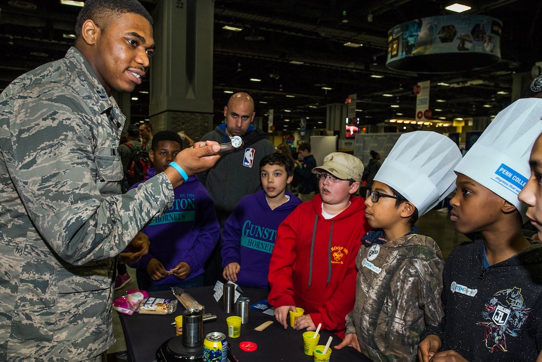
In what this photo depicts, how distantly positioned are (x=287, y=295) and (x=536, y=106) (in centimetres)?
138

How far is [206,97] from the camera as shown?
7.28 metres

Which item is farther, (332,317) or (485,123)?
(485,123)

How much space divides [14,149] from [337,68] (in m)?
14.0

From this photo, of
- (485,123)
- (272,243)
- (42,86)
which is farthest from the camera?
(485,123)

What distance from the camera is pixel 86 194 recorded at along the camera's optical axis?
1.03m

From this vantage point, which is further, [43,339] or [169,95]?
[169,95]

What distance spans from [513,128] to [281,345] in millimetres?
1258

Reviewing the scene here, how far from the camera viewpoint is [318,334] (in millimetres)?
1512

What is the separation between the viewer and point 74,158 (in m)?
1.04

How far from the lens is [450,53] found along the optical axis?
7.35m

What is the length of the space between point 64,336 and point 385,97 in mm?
22056

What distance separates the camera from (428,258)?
1575mm

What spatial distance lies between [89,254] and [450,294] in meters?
1.33

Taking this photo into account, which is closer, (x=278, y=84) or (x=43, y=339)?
(x=43, y=339)

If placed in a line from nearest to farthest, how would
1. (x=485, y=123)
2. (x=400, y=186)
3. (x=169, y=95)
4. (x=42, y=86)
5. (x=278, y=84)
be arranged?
(x=42, y=86), (x=400, y=186), (x=169, y=95), (x=278, y=84), (x=485, y=123)

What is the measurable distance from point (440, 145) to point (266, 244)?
1.37 m

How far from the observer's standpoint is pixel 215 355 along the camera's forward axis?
1140 millimetres

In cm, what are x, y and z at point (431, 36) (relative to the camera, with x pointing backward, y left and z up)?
(-715, -318, 287)

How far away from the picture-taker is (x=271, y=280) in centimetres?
207

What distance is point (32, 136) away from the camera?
1012 mm

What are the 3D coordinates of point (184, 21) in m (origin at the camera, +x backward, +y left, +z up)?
(-6.96, 1.68, 3.08)

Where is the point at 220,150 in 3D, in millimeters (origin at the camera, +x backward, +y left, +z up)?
(-1296, 180, 109)
